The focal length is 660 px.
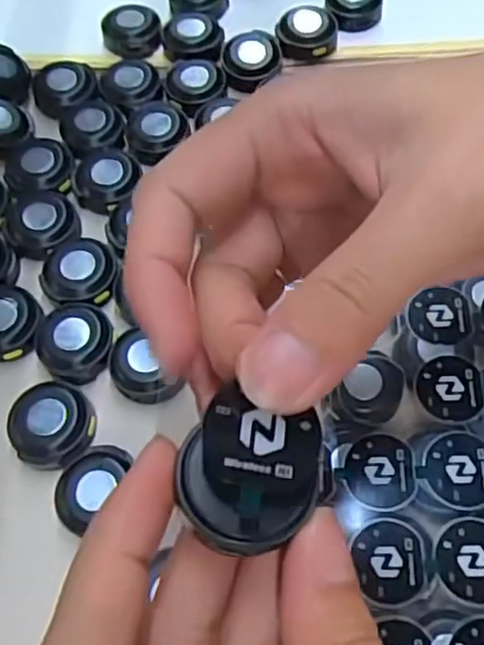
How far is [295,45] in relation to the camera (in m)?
0.32

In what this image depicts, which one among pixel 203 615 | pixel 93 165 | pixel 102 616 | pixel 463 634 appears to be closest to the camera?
pixel 102 616

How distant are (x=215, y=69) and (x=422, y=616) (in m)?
0.24

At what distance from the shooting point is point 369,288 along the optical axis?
0.13 metres

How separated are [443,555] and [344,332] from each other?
116 mm

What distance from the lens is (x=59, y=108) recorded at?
12.30 inches

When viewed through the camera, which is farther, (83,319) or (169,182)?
(83,319)

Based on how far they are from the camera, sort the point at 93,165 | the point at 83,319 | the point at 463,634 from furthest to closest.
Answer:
the point at 93,165 → the point at 83,319 → the point at 463,634

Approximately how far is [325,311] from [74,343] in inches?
5.79

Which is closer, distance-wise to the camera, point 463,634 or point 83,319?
point 463,634

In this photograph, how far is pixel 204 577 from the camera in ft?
0.46

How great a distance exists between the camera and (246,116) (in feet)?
0.52

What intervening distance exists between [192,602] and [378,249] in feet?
0.26

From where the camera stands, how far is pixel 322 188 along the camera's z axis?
6.57 inches

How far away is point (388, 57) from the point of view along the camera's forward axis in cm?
32.6

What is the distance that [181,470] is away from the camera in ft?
0.45

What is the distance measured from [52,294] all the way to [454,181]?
7.03 inches

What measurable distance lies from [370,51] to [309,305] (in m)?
0.24

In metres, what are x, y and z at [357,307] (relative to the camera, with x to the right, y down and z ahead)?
(0.023, -0.003, 0.132)

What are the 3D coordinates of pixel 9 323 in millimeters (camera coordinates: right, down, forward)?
(-89, 0, 260)

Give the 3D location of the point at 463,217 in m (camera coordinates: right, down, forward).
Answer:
(0.047, -0.022, 0.139)

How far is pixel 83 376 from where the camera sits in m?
0.26

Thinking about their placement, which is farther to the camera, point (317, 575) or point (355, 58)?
point (355, 58)
